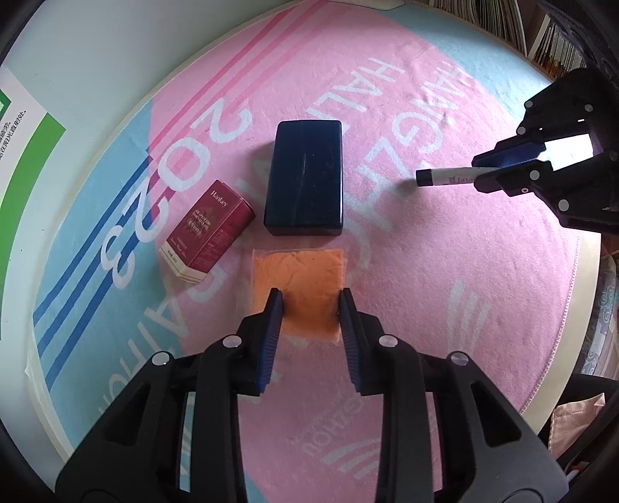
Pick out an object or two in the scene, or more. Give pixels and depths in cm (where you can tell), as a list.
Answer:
- flat orange packet (300, 279): 12.2 cm
- dark blue case (306, 187): 15.2 cm
- round table (116, 70)
- dark red carton (209, 231): 14.3 cm
- shelf (549, 43)

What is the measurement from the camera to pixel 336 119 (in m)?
0.191

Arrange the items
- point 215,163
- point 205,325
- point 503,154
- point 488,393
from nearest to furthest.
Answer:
1. point 488,393
2. point 503,154
3. point 205,325
4. point 215,163

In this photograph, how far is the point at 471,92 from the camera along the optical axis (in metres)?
0.191

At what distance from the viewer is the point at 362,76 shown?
0.206m

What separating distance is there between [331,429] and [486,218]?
0.638 feet

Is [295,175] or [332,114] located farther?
[332,114]

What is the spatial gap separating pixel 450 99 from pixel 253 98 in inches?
8.26

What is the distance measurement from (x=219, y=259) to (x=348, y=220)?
0.097 m

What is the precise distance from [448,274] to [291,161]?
0.444ft

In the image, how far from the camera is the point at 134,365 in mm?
149

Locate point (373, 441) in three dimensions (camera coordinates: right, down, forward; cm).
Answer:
(4.4, 13.9, 11.9)

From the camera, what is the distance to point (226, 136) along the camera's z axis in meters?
0.200

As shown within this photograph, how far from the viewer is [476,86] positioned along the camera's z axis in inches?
7.61

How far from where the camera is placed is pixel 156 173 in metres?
0.200

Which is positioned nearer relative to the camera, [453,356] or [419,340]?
[453,356]

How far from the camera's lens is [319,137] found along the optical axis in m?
0.163

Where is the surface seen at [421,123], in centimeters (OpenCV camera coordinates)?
(10.1, -10.8, 18.2)
